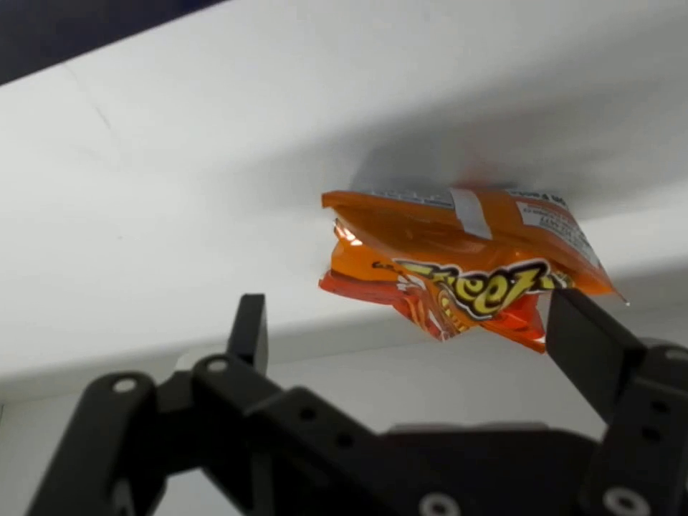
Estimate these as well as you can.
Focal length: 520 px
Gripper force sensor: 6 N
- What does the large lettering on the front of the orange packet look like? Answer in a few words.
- Yellow letters with black outlines
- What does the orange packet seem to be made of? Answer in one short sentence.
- It seems to be made of thin, shiny plastic film.
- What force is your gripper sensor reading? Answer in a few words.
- 6 N
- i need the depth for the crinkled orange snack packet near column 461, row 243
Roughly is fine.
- 19 cm, roughly.
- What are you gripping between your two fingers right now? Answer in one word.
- Nothing
